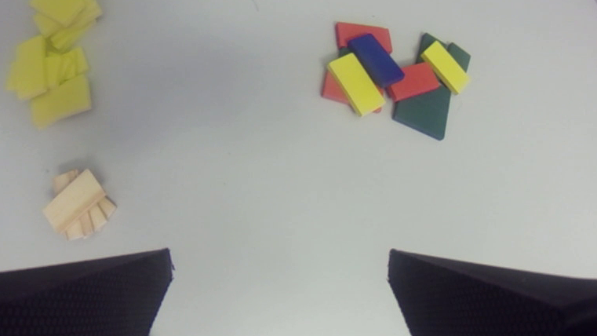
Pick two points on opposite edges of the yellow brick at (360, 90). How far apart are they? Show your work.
True span ≈ 4.2 cm
Opposite edges: (339, 58), (373, 110)
Apparent span = sqrt((373 - 339)^2 + (110 - 58)^2) = 62 px
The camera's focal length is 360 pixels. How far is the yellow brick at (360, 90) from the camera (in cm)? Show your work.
Distance from the camera = focal length * true span / apparent span = 360 * 4.2 / 62 = 24.4 cm
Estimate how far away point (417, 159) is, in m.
0.241
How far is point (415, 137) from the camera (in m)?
0.245
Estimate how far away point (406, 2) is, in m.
0.271
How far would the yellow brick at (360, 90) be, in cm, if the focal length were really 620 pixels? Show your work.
Distance from the camera = focal length * true span / apparent span = 620 * 4.2 / 62 = 42.0 cm
